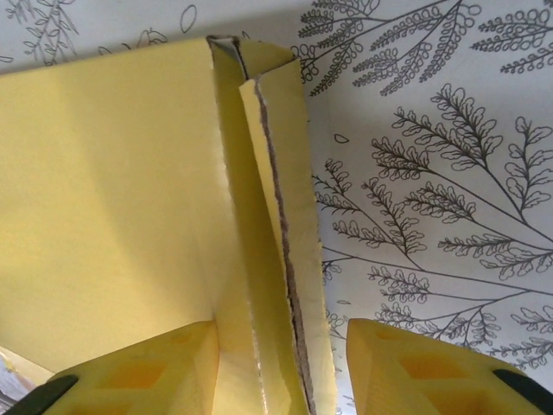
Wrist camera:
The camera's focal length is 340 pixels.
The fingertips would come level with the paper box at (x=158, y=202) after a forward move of 9 mm.
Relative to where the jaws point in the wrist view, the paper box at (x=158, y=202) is 36 mm up.
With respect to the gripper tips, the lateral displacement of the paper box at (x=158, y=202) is 32 mm to the left.
